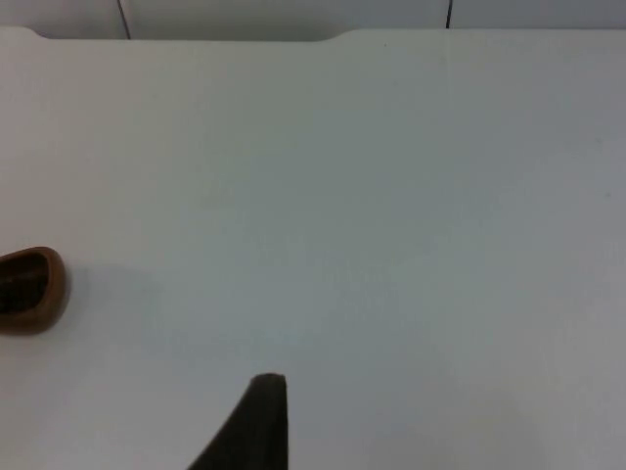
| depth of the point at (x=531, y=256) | 491 mm |
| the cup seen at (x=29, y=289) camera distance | 478 mm |
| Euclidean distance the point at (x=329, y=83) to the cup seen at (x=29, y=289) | 371 mm |
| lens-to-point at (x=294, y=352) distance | 442 mm |
